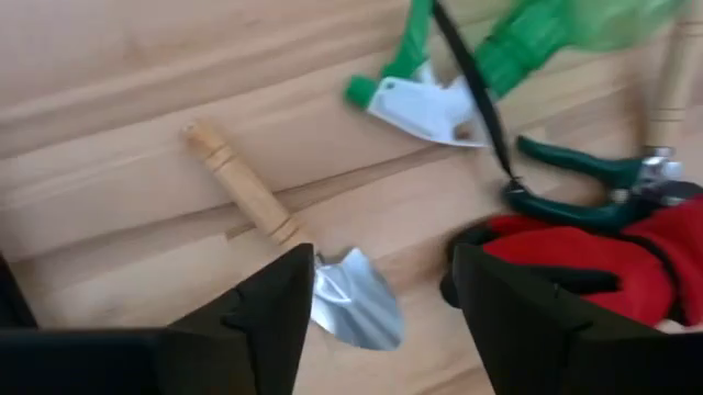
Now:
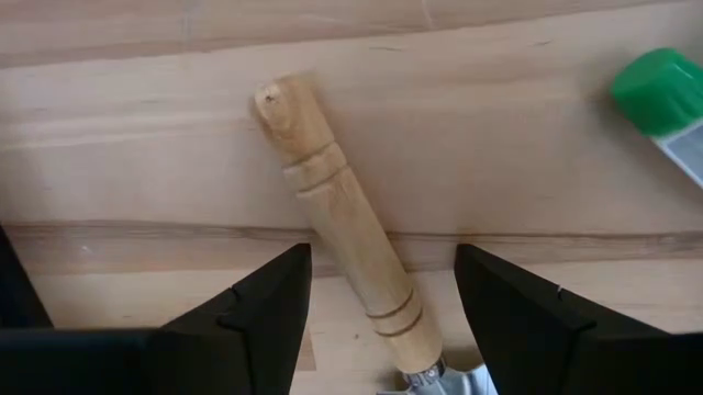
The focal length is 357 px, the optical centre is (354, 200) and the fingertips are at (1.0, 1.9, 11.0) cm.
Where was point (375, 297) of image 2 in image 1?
[268, 223]
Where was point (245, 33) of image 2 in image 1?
[171, 106]
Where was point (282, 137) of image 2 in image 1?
[199, 144]
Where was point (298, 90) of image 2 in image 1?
[206, 124]
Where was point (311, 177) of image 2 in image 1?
[218, 161]
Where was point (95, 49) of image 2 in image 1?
[80, 132]
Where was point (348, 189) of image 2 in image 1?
[243, 165]
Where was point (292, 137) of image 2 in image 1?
[204, 144]
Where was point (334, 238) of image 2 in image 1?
[236, 194]
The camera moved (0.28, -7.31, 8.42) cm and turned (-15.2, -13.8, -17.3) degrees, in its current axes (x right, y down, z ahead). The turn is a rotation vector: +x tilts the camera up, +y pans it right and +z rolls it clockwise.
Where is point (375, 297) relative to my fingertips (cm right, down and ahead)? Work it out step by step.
Match in image 1: (268, 223)
Lens distortion: small
Without the rotation = (268, 223) rotated by (15.2, 13.8, 17.3) degrees = (365, 115)
Parallax in y = 115 - 297 = -182 px
Pixels from centre = 115 - 200 = -85 px
Depth = (focal length · move down - pixels from centre · move ahead) / parallax = (357 · (-7.31) - (-85) · 8.42) / (-182) = (-2609.67 - (-715.7)) / (-182) = -1893.97 / (-182) = 10.4 cm
Right of the camera = (x - centre x) · depth / focal length = (375 - 354) · 10.4 / 357 = 0.6 cm
Down from the camera = (y - centre y) · depth / focal length = (297 - 200) · 10.4 / 357 = 2.8 cm
Offset = (right, down, depth) - fingertips = (0.6, 2.8, 10.4) - (1.0, 1.9, 11.0) = (-0.4, 0.9, -0.6) cm
Would the fingertips close on that exact spot? yes
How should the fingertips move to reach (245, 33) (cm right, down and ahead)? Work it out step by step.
Match in image 1: (171, 106)
Lens distortion: small
Without the rotation = (171, 106) rotated by (15.2, 13.8, 17.3) degrees = (304, -34)
Parallax in y = -34 - 33 = -67 px
Pixels from centre = -34 - 200 = -234 px
Depth = (focal length · move down - pixels from centre · move ahead) / parallax = (357 · (-7.31) - (-234) · 8.42) / (-67) = (-2609.67 - (-1970.28)) / (-67) = -639.39 / (-67) = 9.5 cm
Right of the camera = (x - centre x) · depth / focal length = (245 - 354) · 9.5 / 357 = -2.9 cm
Down from the camera = (y - centre y) · depth / focal length = (33 - 200) · 9.5 / 357 = -4.4 cm
Offset = (right, down, depth) - fingertips = (-2.9, -4.4, 9.5) - (1.0, 1.9, 11.0) = (-3.9, -6.3, -1.5) cm
Would the fingertips close on that exact spot? no
